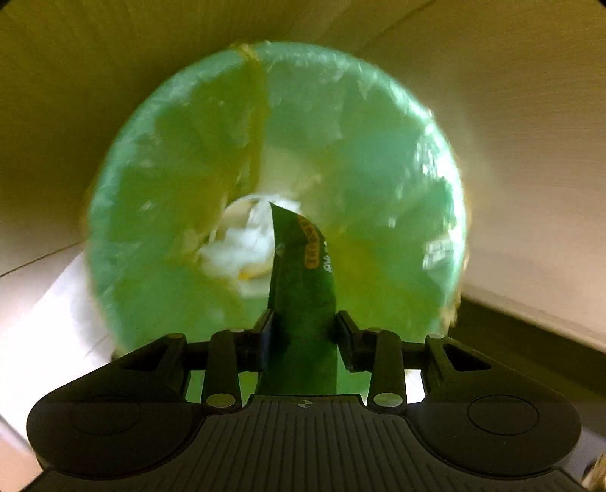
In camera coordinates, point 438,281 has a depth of 0.24 m.
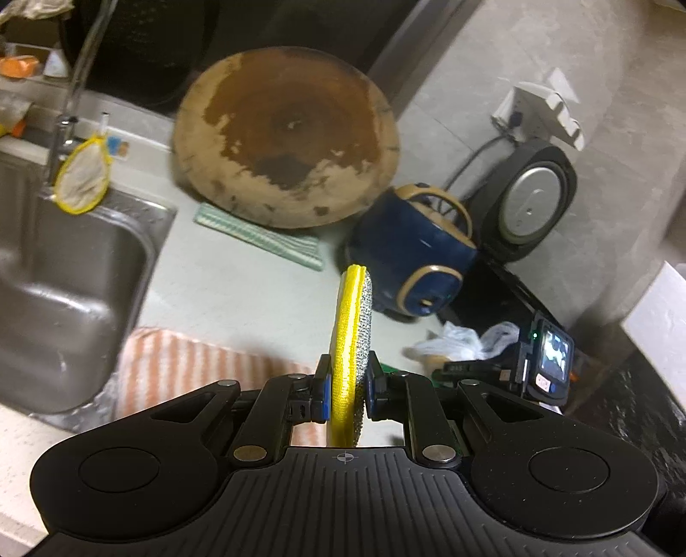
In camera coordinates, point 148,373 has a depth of 0.23 m.
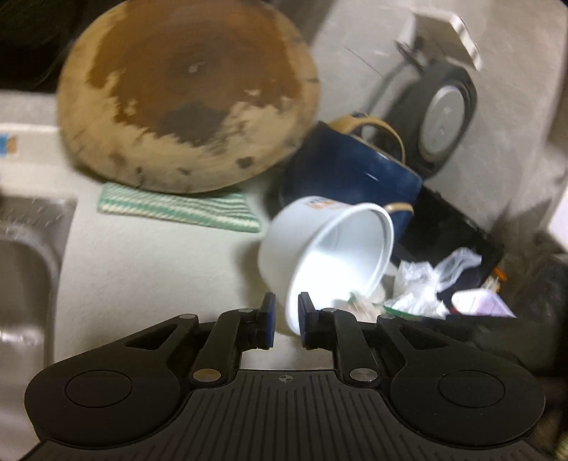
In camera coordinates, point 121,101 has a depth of 0.27 m.
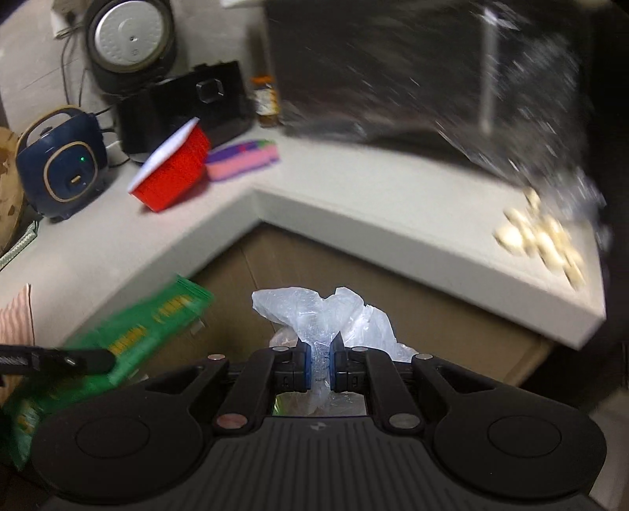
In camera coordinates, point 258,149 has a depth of 0.40 m.
